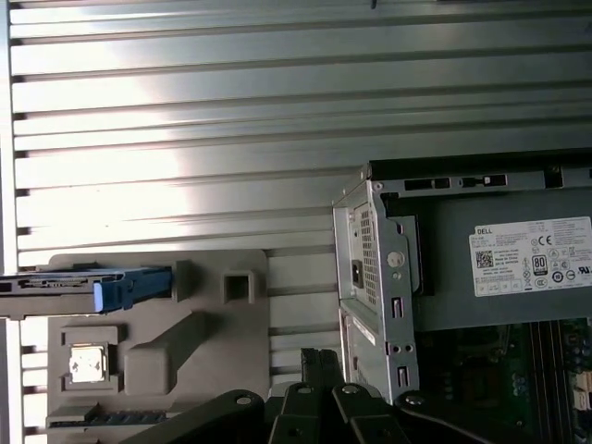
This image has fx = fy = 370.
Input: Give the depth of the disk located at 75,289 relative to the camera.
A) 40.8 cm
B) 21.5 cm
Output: B) 21.5 cm
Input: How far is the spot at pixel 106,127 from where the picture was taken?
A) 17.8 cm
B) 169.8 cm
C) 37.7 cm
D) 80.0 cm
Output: C) 37.7 cm
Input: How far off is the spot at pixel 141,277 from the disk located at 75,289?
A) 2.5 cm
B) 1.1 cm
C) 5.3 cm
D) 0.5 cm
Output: C) 5.3 cm
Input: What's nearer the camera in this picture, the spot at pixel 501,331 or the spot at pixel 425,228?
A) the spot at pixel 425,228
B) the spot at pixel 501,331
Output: A) the spot at pixel 425,228
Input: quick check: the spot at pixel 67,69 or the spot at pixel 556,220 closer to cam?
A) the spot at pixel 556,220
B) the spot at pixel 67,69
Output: A) the spot at pixel 556,220
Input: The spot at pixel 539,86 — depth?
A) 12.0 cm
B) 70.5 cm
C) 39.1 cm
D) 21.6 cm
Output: C) 39.1 cm
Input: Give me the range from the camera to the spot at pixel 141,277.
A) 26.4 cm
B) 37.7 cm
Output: A) 26.4 cm
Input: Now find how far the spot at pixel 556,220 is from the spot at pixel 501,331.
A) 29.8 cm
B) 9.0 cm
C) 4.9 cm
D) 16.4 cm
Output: D) 16.4 cm
